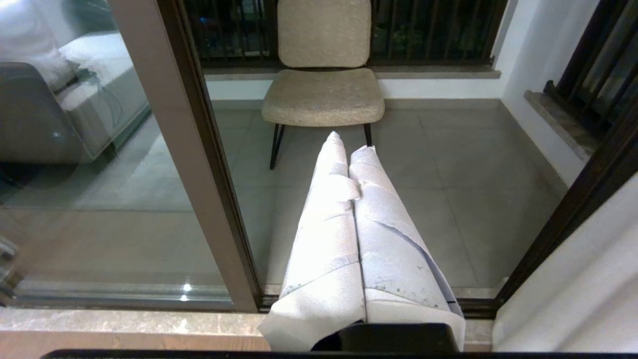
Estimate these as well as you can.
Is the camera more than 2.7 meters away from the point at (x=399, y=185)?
No.
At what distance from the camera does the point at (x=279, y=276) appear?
1.29 meters or so.
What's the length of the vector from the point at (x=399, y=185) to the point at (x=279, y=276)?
I get 0.73 meters.
